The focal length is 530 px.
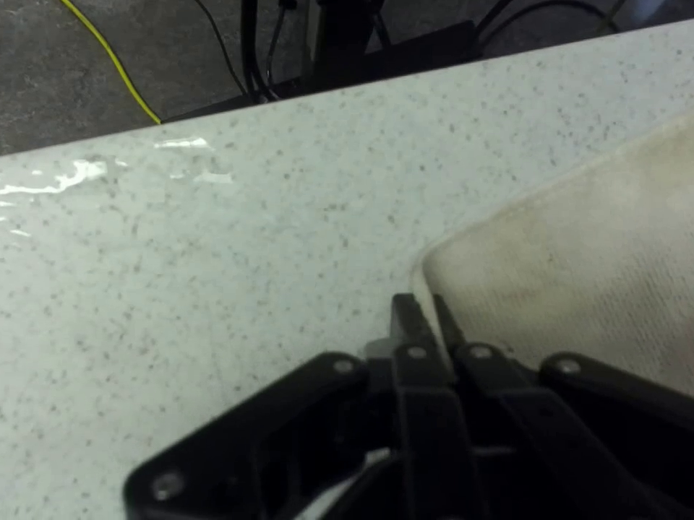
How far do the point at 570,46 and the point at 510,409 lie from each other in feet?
0.46

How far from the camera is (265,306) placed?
0.18 metres

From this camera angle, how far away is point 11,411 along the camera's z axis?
16.8 centimetres

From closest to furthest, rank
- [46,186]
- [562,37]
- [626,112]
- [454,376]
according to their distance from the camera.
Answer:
[454,376]
[46,186]
[626,112]
[562,37]

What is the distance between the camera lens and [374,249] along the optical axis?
7.04 inches

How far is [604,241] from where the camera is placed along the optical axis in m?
0.19

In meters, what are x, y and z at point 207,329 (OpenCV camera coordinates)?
(-0.046, 0.023, 0.174)

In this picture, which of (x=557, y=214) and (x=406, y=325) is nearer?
(x=406, y=325)

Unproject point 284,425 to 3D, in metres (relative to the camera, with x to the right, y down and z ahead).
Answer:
(-0.012, 0.031, 0.100)

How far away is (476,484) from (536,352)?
0.379ft

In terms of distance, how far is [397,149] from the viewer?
179mm

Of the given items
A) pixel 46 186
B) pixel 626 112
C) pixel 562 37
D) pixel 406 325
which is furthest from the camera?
pixel 562 37

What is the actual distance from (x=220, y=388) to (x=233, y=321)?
23mm

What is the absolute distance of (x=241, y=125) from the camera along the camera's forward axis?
0.17 meters

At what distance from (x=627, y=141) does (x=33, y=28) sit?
1.16m

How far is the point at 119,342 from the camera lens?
171 millimetres

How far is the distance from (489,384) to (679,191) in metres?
0.12

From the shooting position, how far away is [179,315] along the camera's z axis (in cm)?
17.3

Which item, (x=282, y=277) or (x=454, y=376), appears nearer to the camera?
(x=454, y=376)

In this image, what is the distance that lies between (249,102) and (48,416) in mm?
884

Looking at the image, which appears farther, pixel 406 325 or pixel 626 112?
pixel 626 112

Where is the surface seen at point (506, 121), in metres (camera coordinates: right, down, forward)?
(0.054, -0.047, 0.183)

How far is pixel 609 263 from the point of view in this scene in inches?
7.32
